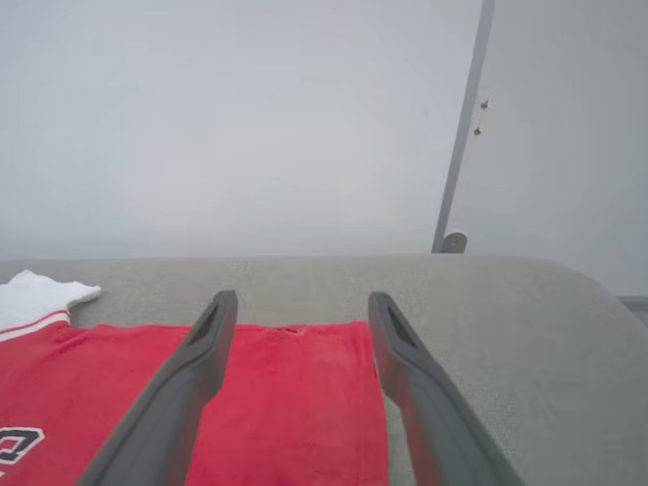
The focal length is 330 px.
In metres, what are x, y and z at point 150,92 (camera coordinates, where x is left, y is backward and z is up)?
(0.242, -0.456, 0.209)

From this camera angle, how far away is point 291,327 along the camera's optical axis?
0.908ft

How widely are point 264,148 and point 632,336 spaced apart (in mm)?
468

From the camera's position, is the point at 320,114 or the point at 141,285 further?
the point at 320,114

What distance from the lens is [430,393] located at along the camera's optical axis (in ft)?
0.23

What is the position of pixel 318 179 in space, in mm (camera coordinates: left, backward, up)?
(11, -524, 98)

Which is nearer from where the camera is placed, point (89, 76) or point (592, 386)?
point (592, 386)

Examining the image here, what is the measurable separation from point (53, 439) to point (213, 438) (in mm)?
106

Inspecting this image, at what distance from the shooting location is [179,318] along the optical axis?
28.8 cm

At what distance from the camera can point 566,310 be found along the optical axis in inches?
12.56

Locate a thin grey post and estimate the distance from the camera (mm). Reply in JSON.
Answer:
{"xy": [464, 129], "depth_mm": 496}

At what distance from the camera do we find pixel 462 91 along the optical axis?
0.47 m

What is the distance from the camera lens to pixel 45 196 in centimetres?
53.0

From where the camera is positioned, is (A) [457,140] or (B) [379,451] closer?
(B) [379,451]

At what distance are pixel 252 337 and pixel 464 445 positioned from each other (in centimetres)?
22.6

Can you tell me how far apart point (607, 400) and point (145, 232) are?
63.0cm

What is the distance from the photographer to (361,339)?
259mm

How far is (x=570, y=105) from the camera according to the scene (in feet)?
1.59
